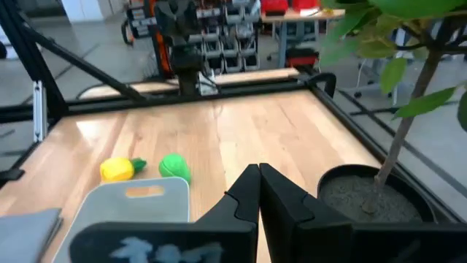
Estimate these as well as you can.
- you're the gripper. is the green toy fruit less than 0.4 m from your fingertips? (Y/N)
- Y
